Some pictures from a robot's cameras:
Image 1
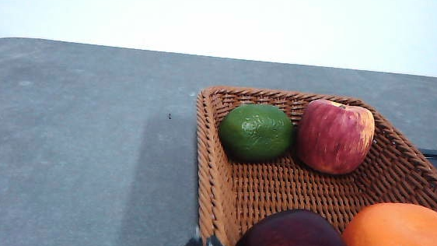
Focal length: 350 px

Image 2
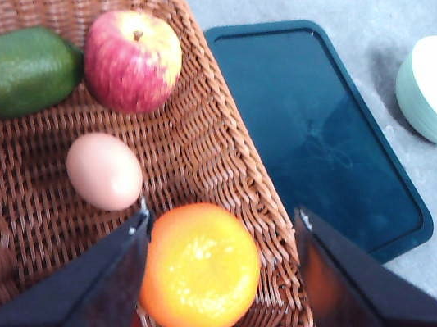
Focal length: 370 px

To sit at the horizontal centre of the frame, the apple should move right.
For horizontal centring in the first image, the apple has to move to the left.
